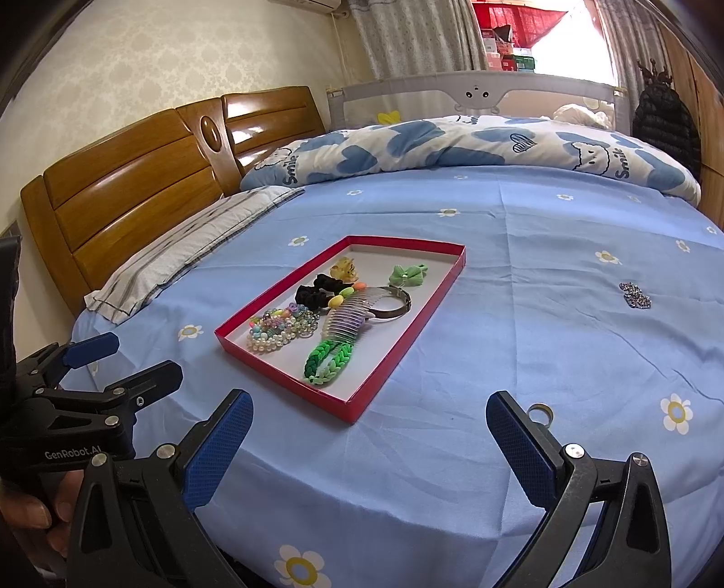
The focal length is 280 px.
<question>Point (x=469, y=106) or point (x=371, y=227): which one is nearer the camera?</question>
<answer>The closer one is point (x=371, y=227).</answer>
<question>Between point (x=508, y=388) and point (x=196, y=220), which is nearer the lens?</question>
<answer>It looks like point (x=508, y=388) is nearer.</answer>
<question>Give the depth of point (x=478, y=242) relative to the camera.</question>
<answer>Point (x=478, y=242) sits about 16.7 inches away.</answer>
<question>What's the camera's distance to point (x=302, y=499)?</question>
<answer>Depth: 6.0 inches.</answer>
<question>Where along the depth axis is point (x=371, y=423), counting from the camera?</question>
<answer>Its depth is about 7.9 inches.</answer>
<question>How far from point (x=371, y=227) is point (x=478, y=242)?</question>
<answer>Roughly 8.7 inches.</answer>
